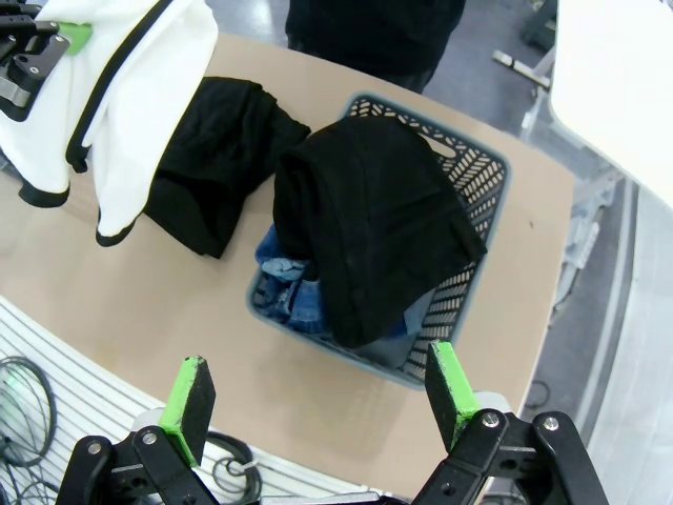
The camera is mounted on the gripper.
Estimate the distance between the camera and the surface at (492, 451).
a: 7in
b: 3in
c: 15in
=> b
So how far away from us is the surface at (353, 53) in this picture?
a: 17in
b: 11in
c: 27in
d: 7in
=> c
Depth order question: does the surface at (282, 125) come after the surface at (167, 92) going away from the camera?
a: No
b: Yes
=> b
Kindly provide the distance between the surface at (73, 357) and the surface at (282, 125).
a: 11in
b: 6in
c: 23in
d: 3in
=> c
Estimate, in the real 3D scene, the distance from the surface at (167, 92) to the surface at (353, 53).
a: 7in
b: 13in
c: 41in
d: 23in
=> d
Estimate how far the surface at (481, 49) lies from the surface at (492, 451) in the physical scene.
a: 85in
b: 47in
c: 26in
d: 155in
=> a
